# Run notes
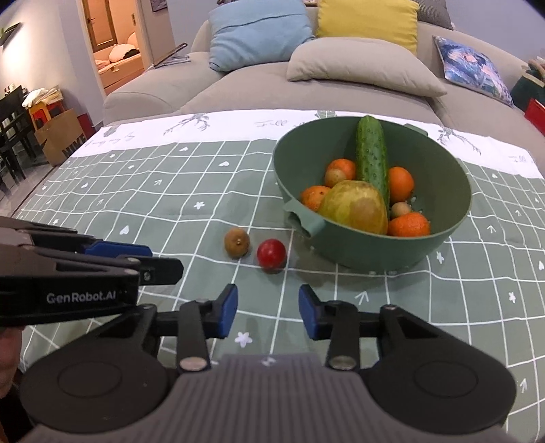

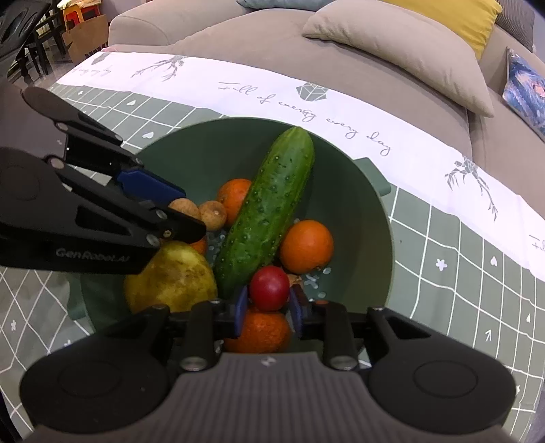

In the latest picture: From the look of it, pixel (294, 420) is 0.04 meters from the camera.
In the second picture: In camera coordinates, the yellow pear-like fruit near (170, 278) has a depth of 0.13 meters.
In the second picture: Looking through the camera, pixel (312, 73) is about 0.38 meters away.
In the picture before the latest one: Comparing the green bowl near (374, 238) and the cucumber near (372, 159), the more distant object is the cucumber.
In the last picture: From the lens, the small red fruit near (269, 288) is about 0.14 meters away.
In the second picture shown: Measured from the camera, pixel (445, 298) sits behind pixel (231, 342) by 0.05 meters.
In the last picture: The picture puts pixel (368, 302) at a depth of 0.14 meters.
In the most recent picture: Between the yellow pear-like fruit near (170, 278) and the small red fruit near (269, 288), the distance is 0.06 meters.
